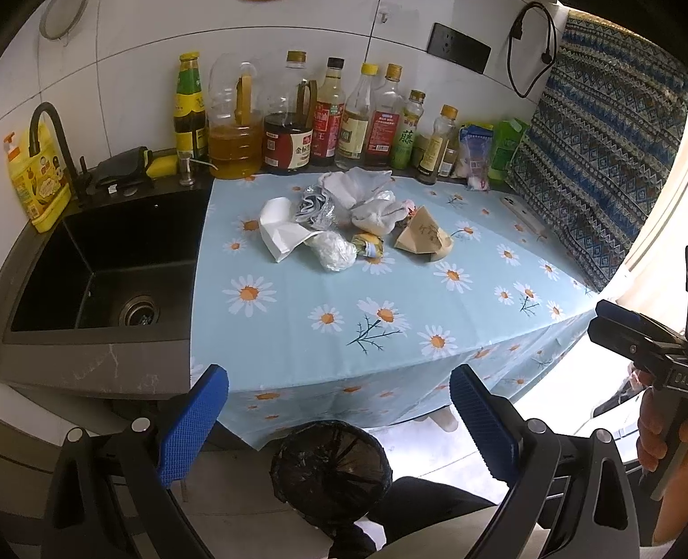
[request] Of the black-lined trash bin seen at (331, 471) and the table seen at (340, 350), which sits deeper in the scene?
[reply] The black-lined trash bin, by depth.
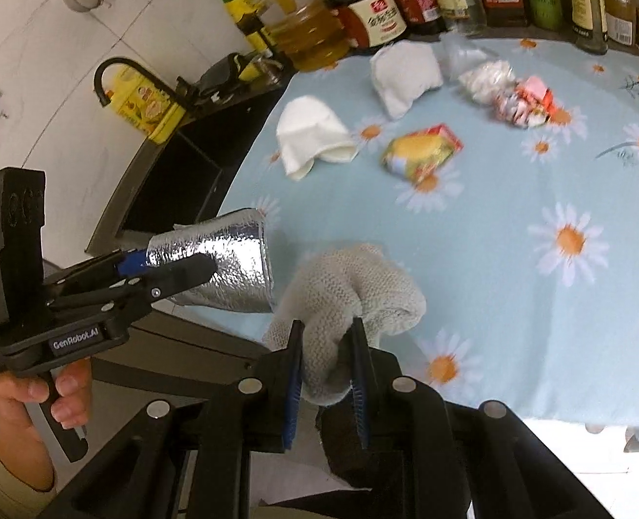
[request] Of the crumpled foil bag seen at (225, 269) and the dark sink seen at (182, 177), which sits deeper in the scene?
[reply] The dark sink, by depth.
